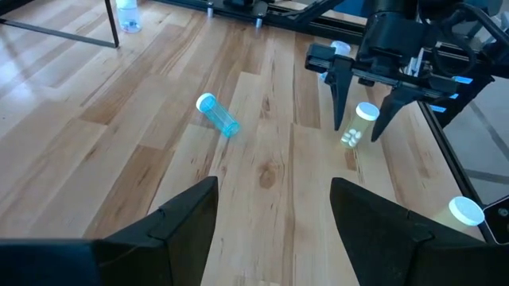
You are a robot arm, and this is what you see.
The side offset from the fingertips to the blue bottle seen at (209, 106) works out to 7.1 cm to the left.
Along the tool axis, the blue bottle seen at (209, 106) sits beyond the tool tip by 23.5 cm.
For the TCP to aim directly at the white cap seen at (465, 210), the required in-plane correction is 17.9 cm to the right and 7.9 cm down.
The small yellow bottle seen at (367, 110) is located 24.2 cm from the end effector's fingertips.
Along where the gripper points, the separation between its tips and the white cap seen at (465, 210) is 10.1 cm.
